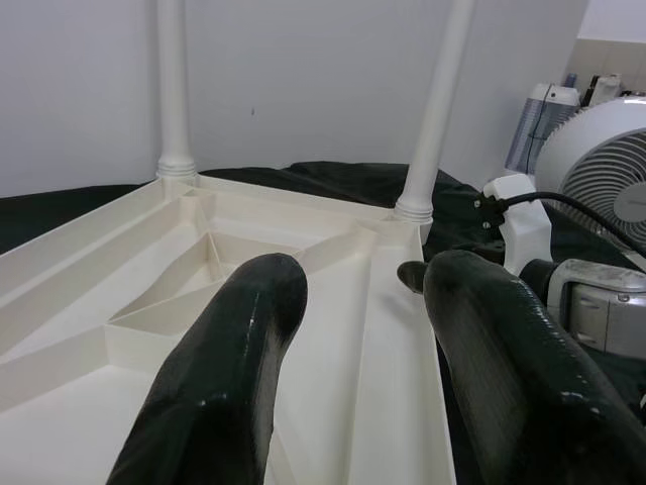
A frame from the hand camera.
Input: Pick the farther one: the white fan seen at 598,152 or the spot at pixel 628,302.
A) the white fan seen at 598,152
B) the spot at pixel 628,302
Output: A) the white fan seen at 598,152
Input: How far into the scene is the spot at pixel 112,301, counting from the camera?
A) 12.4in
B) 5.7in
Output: A) 12.4in
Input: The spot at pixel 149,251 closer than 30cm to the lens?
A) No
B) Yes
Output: A) No
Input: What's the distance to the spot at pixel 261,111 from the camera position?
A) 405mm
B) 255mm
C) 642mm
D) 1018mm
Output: C) 642mm
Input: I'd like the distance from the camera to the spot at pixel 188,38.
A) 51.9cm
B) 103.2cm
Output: A) 51.9cm
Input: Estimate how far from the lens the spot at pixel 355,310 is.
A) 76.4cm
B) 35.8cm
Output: B) 35.8cm
